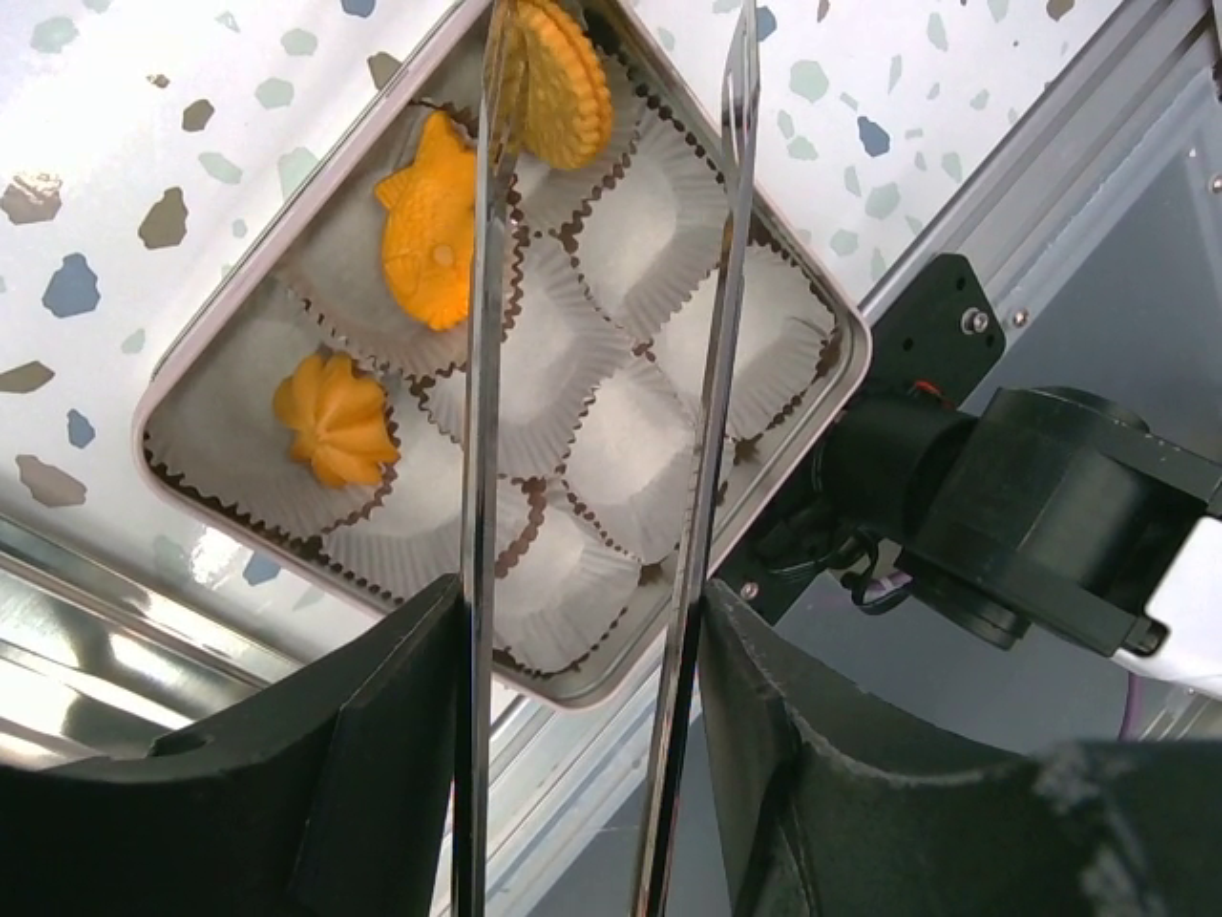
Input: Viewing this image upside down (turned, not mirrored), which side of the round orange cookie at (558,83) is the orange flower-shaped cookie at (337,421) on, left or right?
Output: right
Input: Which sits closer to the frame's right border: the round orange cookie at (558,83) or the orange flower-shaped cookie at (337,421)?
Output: the round orange cookie
